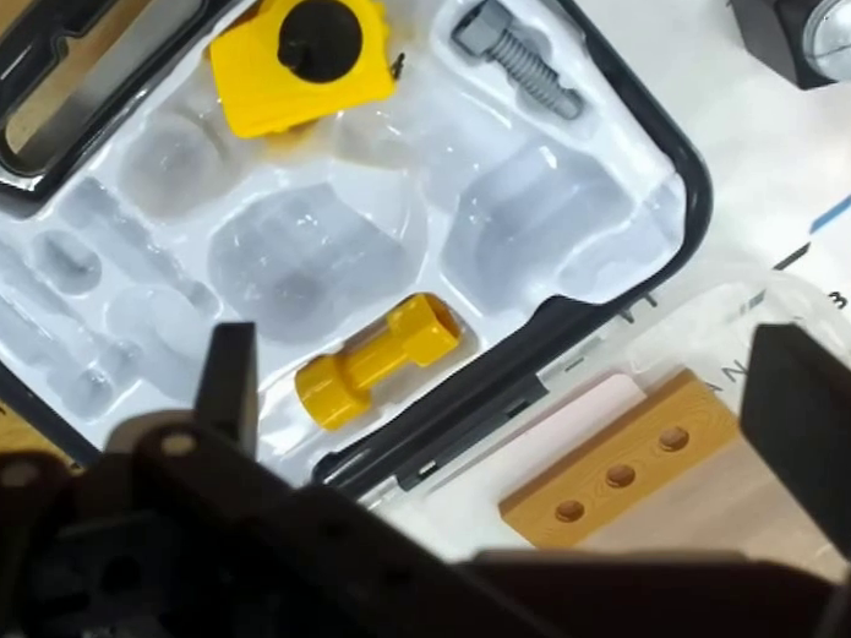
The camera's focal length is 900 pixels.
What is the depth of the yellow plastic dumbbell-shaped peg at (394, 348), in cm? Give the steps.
Real size ~ 6.9 cm
Edges: (305, 408), (450, 312)
Size in the image = sqrt((450 - 305)**2 + (408 - 312)**2) = 174 px
Depth = focal length * real size / size in the image = 900 * 6.9 / 174 = 35.7 cm
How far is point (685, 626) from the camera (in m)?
0.086
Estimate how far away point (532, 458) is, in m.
0.419
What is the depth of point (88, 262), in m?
0.358
